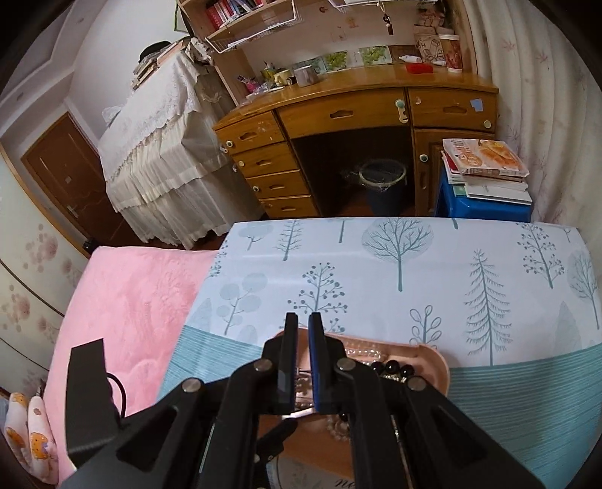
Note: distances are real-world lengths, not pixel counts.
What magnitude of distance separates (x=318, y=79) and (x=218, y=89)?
1.805 feet

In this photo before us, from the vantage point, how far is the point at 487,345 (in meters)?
0.171

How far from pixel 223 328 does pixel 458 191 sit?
25.96 inches

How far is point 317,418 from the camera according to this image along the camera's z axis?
196 millimetres

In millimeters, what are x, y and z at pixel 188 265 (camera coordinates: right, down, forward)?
(-344, 19, 639)

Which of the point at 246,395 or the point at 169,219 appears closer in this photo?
the point at 246,395

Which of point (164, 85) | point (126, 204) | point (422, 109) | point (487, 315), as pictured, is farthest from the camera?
point (126, 204)

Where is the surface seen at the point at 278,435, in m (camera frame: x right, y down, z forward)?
(-0.017, 0.127, 0.130)

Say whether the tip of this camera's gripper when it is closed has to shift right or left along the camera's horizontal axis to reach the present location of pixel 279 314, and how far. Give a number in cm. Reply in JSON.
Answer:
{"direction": "left", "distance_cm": 3.0}

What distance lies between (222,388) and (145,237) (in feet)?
7.984

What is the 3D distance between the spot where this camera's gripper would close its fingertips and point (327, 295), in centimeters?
15.7

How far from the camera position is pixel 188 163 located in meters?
0.986

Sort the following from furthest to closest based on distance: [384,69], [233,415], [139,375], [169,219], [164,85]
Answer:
[169,219] > [164,85] > [384,69] > [139,375] > [233,415]

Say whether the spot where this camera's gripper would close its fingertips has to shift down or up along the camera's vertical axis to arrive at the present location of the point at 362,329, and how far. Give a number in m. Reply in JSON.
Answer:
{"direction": "down", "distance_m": 0.042}

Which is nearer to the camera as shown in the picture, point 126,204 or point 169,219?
point 169,219

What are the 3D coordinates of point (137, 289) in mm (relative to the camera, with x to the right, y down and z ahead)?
(-611, 111, 688)

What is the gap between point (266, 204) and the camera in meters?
1.261

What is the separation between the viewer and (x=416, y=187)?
0.866 metres

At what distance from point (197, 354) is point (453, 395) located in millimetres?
334

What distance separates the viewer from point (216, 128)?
889mm

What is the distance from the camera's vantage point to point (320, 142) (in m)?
1.058

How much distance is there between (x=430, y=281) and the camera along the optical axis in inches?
9.49

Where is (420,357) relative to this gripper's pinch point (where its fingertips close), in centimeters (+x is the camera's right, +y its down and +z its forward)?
(11.2, 5.7, 5.4)

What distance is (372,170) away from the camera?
3.508 ft

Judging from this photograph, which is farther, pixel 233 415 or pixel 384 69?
pixel 384 69

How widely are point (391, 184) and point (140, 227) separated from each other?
209.2 cm

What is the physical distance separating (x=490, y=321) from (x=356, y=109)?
0.769 metres
